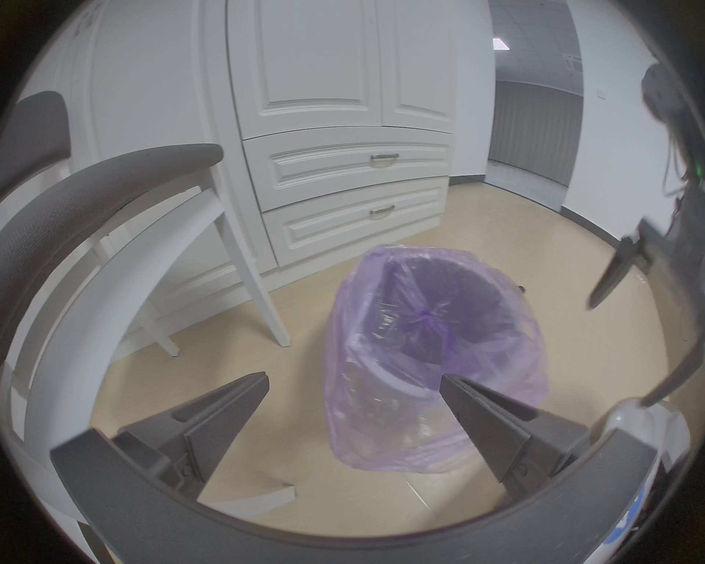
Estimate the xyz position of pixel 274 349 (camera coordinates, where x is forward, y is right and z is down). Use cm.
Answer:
(45.1, -20.0, 16.9)

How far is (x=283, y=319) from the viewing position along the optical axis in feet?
1.722

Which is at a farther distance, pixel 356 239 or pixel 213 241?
pixel 356 239

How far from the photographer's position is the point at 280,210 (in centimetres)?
47.7

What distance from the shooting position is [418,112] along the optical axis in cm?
49.2

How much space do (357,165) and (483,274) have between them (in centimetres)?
46.4

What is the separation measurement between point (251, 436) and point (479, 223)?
1328 millimetres

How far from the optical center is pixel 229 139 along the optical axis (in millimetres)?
313

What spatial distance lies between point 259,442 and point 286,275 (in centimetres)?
47.5

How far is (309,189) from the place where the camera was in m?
0.483

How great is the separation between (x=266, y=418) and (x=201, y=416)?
0.384 m

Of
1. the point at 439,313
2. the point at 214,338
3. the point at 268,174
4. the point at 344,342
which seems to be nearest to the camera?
the point at 344,342

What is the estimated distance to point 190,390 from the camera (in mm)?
348

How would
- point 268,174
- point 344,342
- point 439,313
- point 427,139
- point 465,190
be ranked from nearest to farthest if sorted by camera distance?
point 344,342
point 439,313
point 268,174
point 427,139
point 465,190

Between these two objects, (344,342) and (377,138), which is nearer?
(344,342)

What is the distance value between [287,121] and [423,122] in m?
0.477

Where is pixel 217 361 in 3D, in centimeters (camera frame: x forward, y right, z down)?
(41.8, -35.9, 21.0)

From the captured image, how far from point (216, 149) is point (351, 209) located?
46.2 centimetres

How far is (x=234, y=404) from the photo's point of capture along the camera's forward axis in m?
0.062

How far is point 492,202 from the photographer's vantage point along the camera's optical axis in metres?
1.267

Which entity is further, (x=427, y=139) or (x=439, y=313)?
(x=427, y=139)

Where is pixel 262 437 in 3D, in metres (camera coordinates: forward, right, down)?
(0.292, -0.179, 0.308)

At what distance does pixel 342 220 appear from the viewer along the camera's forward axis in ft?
1.970
